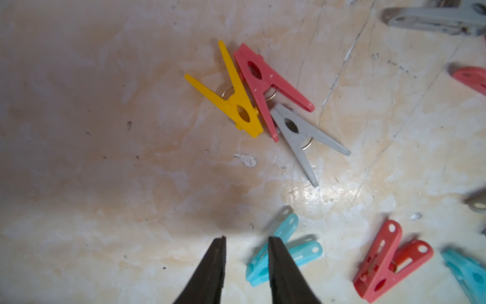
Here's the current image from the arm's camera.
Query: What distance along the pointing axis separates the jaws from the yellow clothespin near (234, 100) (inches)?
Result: 1.6
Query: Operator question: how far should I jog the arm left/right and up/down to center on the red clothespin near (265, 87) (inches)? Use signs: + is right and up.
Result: (0.5, 2.9)
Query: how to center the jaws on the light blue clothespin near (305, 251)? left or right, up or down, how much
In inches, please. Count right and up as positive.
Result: (1.7, -1.1)
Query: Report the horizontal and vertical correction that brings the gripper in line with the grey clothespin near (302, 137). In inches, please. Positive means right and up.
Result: (1.4, 1.9)
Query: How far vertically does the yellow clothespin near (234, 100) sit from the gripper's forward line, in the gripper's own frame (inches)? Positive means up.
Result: 2.6
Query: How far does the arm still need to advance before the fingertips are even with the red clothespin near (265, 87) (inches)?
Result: 1.6
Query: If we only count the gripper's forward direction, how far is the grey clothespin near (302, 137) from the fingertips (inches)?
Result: 1.3
